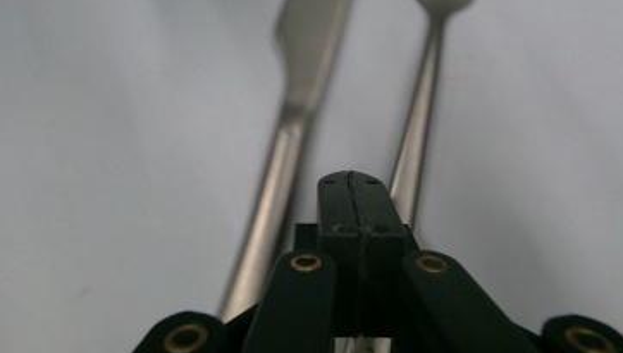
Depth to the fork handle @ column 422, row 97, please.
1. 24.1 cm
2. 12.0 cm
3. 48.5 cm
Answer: 2
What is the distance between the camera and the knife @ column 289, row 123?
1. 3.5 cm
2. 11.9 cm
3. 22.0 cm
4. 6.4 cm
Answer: 2
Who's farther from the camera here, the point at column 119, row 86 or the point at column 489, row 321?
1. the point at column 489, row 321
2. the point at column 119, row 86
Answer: 2
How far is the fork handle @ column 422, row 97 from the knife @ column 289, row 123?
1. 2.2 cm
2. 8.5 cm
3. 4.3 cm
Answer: 3
